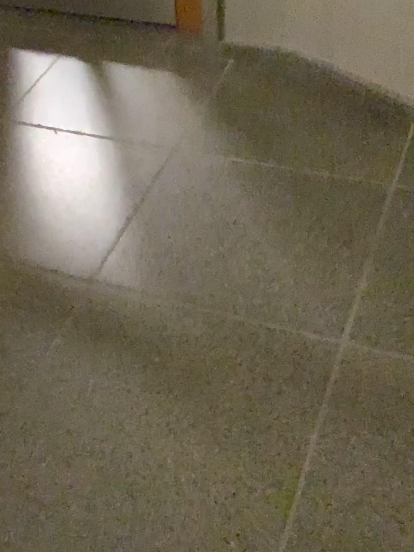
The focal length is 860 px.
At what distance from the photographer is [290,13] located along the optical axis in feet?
10.2

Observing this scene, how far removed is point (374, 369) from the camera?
7.15ft

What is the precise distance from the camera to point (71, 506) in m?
1.92

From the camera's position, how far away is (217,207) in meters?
2.65

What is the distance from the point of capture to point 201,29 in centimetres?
328

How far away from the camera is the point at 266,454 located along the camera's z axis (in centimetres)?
201

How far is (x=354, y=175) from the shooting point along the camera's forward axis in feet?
8.99

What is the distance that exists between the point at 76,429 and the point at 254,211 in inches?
36.2

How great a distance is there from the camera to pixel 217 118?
9.86 feet

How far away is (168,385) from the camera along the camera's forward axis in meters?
2.17

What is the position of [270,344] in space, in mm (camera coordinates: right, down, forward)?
(162, 177, 2251)

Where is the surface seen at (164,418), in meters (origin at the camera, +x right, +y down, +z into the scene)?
(-0.10, 0.34, 2.09)

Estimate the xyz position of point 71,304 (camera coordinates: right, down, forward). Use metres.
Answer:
(-0.38, 0.08, 2.38)

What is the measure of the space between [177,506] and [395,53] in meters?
1.70
